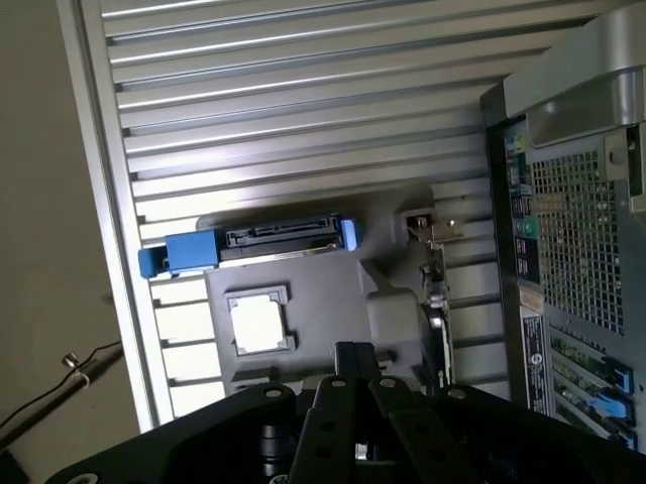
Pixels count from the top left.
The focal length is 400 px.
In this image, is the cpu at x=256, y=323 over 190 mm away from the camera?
yes
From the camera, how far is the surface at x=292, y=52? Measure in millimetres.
roughly 351 mm
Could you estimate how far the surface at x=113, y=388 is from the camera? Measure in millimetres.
roughly 1270 mm
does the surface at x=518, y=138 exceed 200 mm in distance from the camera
yes
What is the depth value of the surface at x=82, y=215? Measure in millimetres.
roughly 1204 mm
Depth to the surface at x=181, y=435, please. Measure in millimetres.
roughly 85 mm
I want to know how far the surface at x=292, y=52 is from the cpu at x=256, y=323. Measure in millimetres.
roughly 243 mm
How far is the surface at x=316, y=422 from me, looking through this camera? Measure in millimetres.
roughly 88 mm
